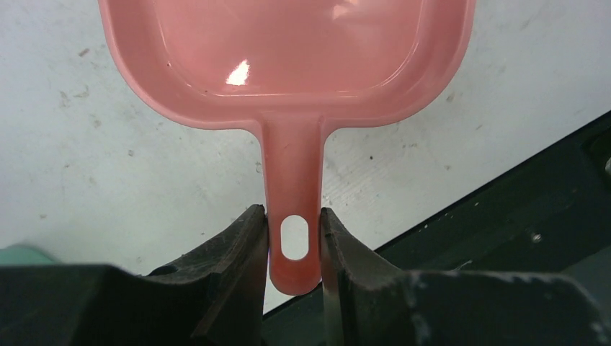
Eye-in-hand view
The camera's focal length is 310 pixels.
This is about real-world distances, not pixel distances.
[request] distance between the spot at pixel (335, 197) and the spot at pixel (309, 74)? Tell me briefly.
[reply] Roughly 21.2 centimeters in a straight line.
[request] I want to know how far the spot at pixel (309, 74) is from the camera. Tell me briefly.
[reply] I'd say 13.8 centimeters.
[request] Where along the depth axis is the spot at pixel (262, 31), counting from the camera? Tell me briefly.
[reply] 12.9 centimeters, roughly.
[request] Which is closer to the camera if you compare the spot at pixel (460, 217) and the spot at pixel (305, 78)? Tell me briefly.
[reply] The spot at pixel (305, 78) is closer to the camera.
